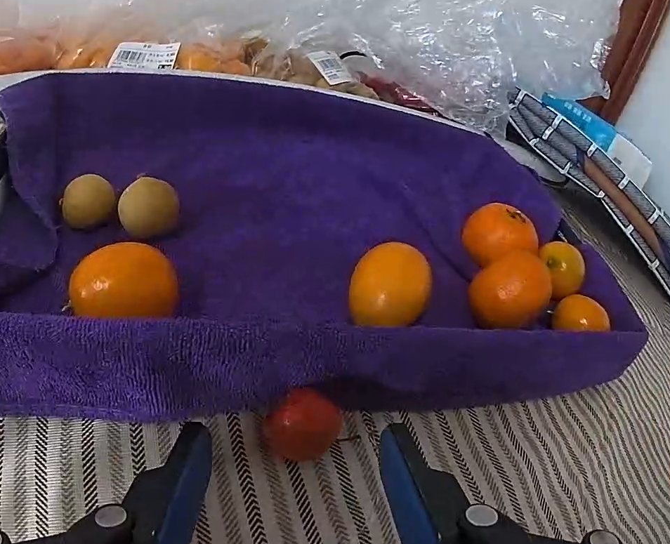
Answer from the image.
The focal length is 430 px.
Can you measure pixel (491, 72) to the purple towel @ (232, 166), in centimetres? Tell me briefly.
Around 25.7 centimetres, point to point.
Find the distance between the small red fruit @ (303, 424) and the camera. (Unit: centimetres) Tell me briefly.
Roughly 11.7 centimetres from the viewpoint.
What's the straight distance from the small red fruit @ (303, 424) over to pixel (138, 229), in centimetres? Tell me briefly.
Best guess: 10.3 centimetres.
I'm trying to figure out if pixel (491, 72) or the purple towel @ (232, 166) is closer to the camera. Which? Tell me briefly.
The purple towel @ (232, 166) is closer.
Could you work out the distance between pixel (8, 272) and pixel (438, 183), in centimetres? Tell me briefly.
About 25.6 centimetres, straight-line.
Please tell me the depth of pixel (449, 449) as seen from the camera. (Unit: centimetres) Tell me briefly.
Somewhere near 14.7 centimetres.
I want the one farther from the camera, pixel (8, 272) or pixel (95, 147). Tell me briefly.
Pixel (95, 147) is the farther one.
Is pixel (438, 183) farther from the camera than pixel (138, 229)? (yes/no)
Yes
